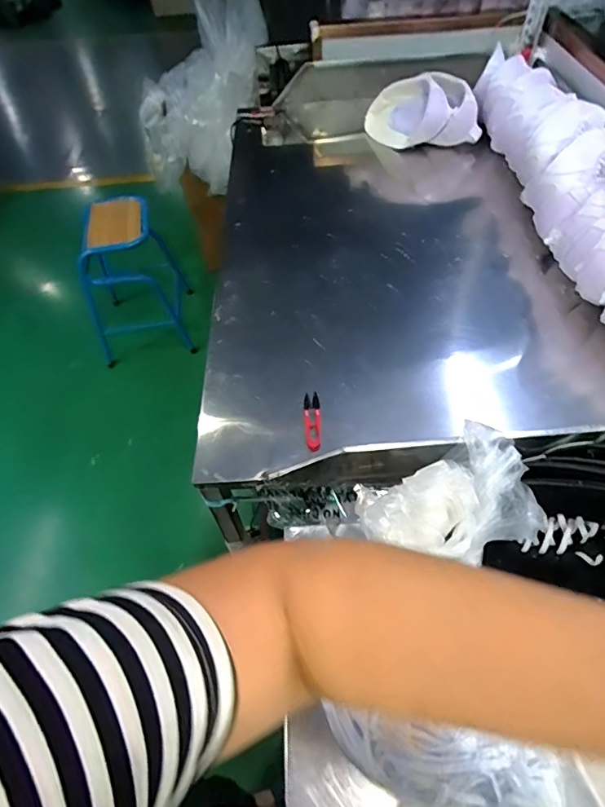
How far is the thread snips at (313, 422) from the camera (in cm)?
69.2
